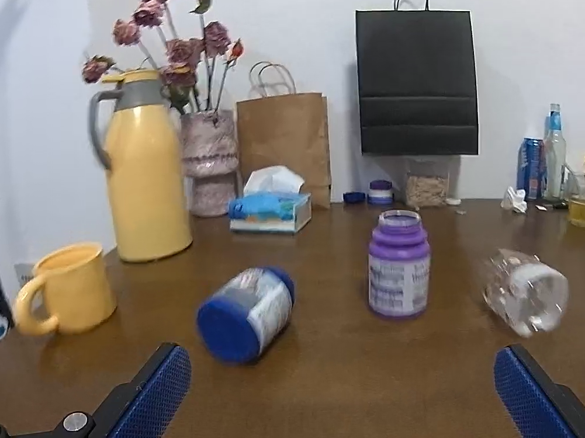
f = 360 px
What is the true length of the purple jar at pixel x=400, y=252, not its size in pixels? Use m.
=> 0.106 metres.
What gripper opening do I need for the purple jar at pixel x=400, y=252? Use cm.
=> 5.9 centimetres.
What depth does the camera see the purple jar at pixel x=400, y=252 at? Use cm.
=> 33.3 centimetres.
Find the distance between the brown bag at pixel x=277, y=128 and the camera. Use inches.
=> 30.4 inches.
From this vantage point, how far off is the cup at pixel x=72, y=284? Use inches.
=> 12.2 inches.
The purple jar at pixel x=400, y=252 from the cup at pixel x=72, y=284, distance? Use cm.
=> 34.8 centimetres.
